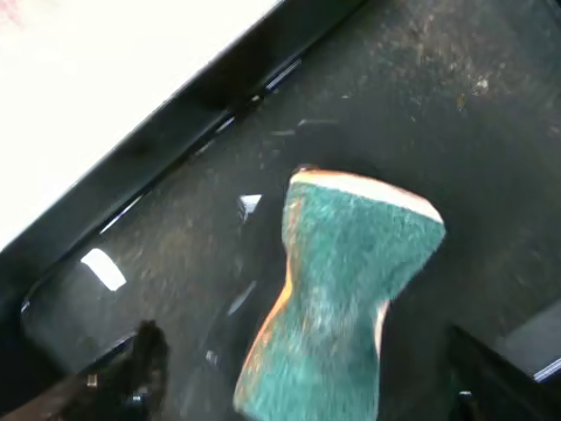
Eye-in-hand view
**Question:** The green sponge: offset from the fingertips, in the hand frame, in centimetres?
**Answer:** Travel 2.0 centimetres right, 1.3 centimetres up and 3.7 centimetres forward.

